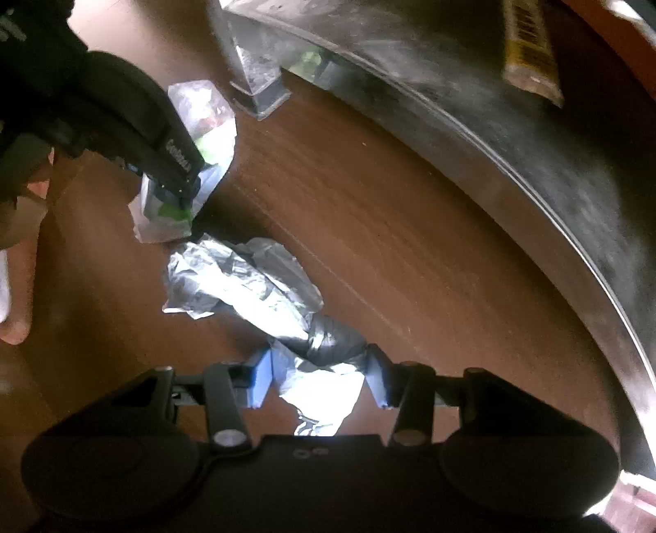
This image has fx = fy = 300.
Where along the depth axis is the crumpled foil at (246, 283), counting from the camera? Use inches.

Looks like 5.1 inches.

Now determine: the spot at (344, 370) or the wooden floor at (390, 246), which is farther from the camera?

Looks like the wooden floor at (390, 246).

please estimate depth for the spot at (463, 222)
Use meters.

About 0.211 meters from the camera.

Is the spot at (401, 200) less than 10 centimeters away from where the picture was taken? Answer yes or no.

No.

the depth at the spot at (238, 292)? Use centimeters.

Roughly 12.9 centimeters.

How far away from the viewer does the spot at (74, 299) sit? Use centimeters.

Approximately 20.6 centimeters.

